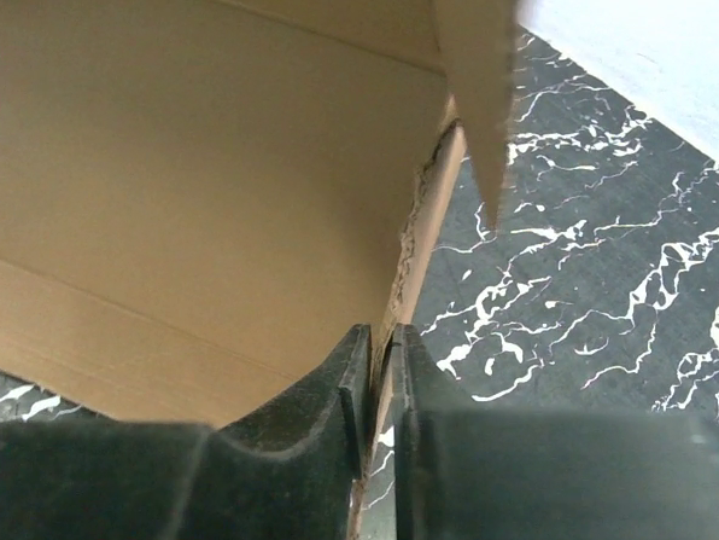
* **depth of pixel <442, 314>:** 0.33 m
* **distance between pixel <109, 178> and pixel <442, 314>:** 0.20 m
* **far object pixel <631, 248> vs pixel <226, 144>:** Pixel <631, 248>
